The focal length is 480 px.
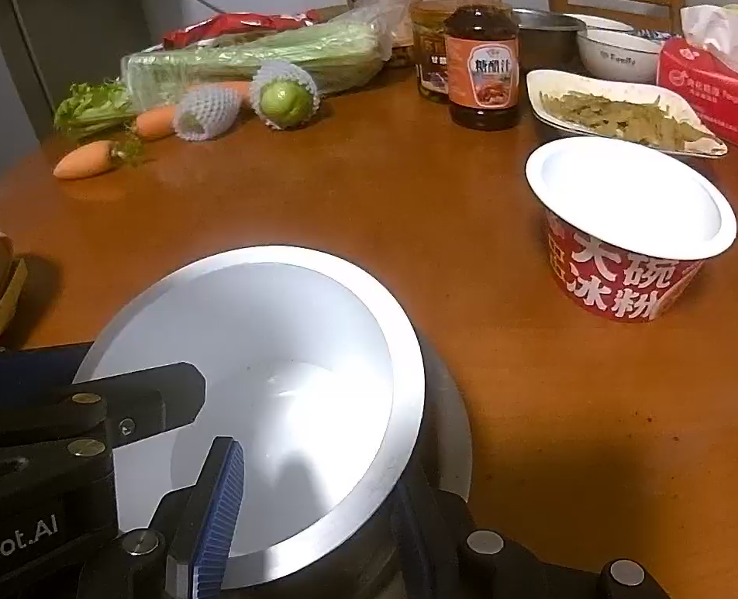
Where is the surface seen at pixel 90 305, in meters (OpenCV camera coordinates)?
(-0.168, 0.002, 0.255)

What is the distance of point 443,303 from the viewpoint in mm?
229

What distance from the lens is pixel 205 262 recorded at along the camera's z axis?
15.8cm

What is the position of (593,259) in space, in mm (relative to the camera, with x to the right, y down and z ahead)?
(97, -18, 191)

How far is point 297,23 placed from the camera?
1.646 ft

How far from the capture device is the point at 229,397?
0.169 m

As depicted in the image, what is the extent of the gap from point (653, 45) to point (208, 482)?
62.1 cm

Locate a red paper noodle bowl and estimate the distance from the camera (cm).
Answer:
(627, 239), 16.9 cm

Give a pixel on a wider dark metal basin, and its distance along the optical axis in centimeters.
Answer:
(447,417), 12.7 centimeters

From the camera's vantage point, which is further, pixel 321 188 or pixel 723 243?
pixel 321 188

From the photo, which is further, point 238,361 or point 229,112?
point 229,112

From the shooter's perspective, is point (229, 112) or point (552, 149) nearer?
point (552, 149)

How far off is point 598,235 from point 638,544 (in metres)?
0.117

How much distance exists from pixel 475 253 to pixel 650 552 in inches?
6.80

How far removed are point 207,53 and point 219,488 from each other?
46.3cm

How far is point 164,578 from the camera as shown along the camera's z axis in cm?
6.5

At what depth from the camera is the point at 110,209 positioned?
1.137 ft

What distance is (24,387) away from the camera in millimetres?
116

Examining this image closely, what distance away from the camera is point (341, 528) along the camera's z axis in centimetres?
9.5
